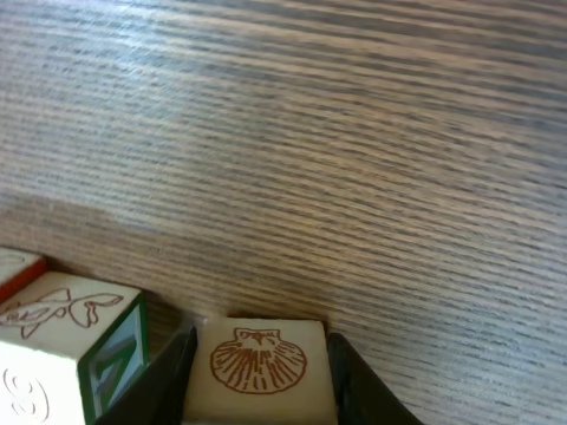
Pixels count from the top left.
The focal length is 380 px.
> Estimate how far the surface at (410, 360) lies from the surface at (227, 318) in the physical scene.
[1] 3 in
[2] 2 in
2
> What is the distance between the surface at (34, 355) and the surface at (187, 80), measured point to point?
3 in.
> If you measured from the camera, how much farther would the surface at (227, 318) be than the surface at (34, 355)?
1 in.
> What's the depth of the surface at (117, 106) in this frame?
[1] 5 in
[2] 8 in
[3] 3 in
[4] 2 in
3
> Compute the depth of the surface at (187, 80) in camera coordinates.
[1] 2 in
[2] 3 in
2
> How far is the surface at (520, 269) from me, looking through this camera?
[1] 7 in
[2] 3 in
[3] 16 in
[4] 2 in
2
